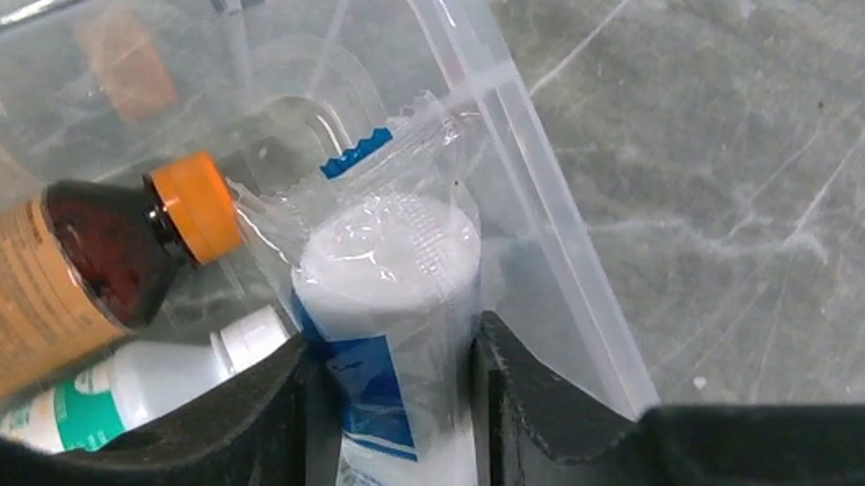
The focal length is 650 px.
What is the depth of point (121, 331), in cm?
16.7
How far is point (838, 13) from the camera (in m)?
0.266
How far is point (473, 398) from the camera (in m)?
0.132
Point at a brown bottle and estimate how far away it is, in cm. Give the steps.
Pixel: (66, 272)
Opposite edges: (17, 206), (90, 353)
Size in the image = √((90 - 17)² + (353 - 206)²) = 164 px
True size ≈ 4.0 cm
Distance = focal length · true size / size in the image = 650 · 4.0 / 164 = 15.9 cm
